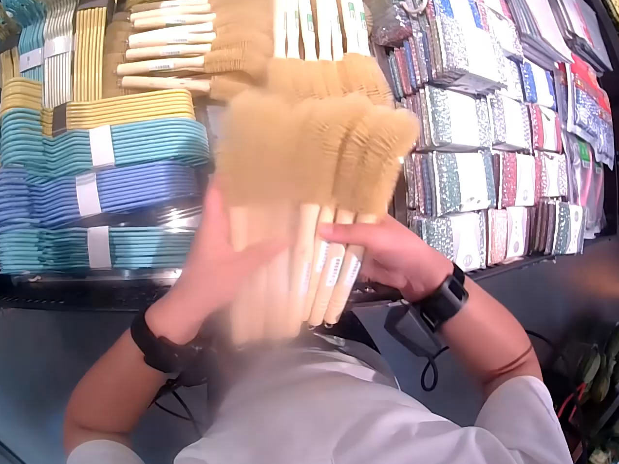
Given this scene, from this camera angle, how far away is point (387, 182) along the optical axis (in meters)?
0.277

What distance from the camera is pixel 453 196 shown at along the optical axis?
40.3 centimetres

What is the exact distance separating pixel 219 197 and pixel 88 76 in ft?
1.151

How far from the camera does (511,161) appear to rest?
39.8cm

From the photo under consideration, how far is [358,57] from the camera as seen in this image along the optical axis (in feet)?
1.323

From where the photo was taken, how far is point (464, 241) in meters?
0.411

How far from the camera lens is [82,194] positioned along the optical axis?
12.14 inches

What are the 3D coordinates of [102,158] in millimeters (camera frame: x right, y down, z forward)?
(-271, -99, 320)

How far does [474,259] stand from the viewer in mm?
421

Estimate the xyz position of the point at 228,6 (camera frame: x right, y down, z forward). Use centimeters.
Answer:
(-11.8, -37.6, 38.1)

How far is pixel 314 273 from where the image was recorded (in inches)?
12.37

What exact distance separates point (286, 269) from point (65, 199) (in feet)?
1.016

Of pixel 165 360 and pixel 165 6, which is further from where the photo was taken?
pixel 165 6

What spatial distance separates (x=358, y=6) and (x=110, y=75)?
42.5 cm

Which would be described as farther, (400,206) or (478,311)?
(400,206)

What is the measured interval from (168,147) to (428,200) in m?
0.394

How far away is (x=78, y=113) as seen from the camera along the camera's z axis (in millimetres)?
315

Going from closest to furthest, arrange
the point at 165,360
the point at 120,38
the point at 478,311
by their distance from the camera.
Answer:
1. the point at 165,360
2. the point at 478,311
3. the point at 120,38

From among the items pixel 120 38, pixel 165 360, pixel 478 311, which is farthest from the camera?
pixel 120 38

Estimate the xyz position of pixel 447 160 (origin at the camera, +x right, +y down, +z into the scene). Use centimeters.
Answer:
(20.6, -10.1, 39.9)

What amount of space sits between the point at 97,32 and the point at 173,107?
204 millimetres

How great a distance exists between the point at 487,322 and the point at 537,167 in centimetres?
33.8

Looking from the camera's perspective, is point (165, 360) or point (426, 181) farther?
point (426, 181)
